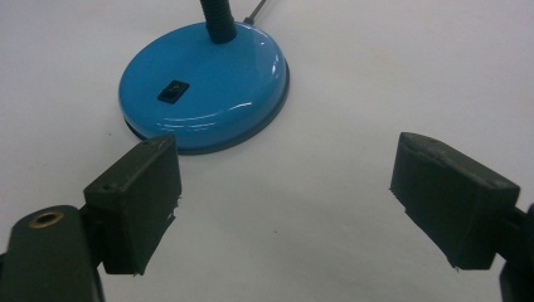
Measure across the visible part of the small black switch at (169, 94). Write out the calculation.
Real span: about 2.0 cm
Edges: (163, 101), (182, 82)
Span in pixels = sqrt((182 - 163)^2 + (101 - 82)^2) = 27 px
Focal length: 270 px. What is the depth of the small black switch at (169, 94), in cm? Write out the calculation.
Depth = focal length * real span / span in pixels = 270 * 2.0 / 27 = 20.0 cm
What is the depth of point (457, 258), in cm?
7.2
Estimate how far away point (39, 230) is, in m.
0.059
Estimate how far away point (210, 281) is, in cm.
14.9
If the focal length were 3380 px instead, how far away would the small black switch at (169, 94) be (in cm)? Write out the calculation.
Depth = focal length * real span / span in pixels = 3380 * 2.0 / 27 = 250.4 cm
